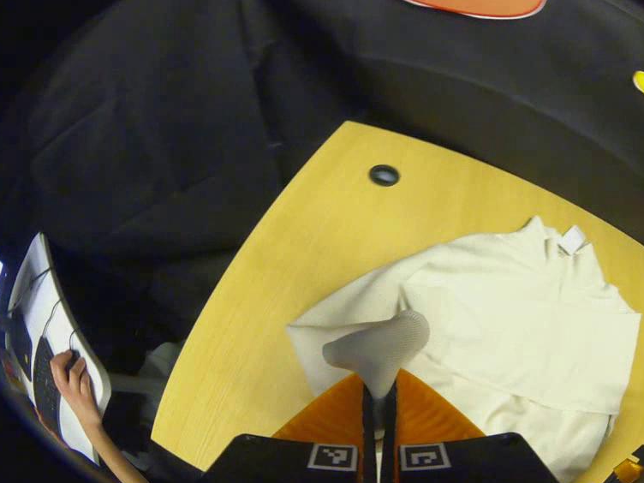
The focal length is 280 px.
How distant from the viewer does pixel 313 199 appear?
437 mm

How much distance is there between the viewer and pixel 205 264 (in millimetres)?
913

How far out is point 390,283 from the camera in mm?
314

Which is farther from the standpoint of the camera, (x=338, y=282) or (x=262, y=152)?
(x=262, y=152)

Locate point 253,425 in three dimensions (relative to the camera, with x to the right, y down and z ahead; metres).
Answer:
(-0.100, 0.245, 0.256)

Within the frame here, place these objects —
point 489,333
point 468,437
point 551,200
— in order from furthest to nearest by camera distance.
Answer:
point 551,200 → point 489,333 → point 468,437

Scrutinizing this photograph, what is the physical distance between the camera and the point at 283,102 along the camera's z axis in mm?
581

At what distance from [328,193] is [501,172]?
350mm

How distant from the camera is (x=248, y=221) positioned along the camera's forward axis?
0.890 metres

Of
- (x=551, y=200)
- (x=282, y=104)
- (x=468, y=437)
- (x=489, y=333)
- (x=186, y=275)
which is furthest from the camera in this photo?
(x=186, y=275)

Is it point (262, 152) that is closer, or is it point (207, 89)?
point (207, 89)

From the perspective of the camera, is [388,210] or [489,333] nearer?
[489,333]

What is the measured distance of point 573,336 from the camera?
9.78 inches

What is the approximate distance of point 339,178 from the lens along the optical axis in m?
0.458

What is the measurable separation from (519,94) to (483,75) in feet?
0.217

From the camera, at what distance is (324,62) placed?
42.8cm

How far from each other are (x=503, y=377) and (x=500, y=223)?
0.283 m

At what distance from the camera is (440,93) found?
36.4 cm

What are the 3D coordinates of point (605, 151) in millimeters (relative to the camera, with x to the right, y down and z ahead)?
(460, -196, 249)

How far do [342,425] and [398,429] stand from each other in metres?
0.021

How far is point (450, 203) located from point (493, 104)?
212 millimetres

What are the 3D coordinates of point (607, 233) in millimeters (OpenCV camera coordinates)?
(626, -37, 360)

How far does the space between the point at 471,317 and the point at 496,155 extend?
34.7cm
